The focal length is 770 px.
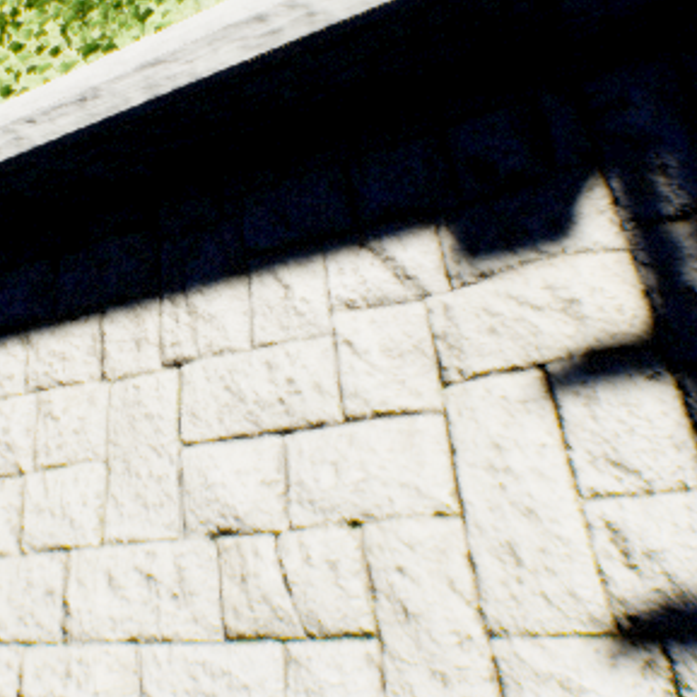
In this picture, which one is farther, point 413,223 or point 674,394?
point 413,223

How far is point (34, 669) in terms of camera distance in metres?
3.57

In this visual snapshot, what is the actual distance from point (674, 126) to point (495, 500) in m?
1.53

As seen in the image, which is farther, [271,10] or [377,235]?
[377,235]

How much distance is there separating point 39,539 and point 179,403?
962mm

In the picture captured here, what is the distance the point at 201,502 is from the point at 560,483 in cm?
143

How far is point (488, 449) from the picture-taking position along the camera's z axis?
10.1 feet

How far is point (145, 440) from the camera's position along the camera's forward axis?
3638mm

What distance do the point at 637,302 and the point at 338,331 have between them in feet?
3.67

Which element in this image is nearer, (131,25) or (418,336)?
(418,336)

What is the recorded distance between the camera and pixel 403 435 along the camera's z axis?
3213 mm

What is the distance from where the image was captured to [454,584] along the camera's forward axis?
9.97ft

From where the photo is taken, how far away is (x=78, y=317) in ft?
13.0

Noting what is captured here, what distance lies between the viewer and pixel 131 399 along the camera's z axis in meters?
3.72

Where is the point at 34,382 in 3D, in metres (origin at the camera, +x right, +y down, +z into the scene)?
(-1.67, 0.19, 3.97)

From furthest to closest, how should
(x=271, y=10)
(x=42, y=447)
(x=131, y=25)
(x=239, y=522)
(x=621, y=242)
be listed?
(x=131, y=25) > (x=42, y=447) > (x=239, y=522) > (x=621, y=242) > (x=271, y=10)

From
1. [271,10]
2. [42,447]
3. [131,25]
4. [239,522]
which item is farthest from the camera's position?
[131,25]

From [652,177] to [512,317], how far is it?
73 centimetres

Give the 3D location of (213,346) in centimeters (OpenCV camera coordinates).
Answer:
(-64, -2, 362)

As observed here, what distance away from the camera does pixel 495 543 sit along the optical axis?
3020 mm

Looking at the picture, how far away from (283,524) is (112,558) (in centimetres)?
86

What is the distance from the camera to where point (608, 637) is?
285cm

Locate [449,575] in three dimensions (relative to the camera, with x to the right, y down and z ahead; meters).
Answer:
(0.31, 0.75, 3.05)
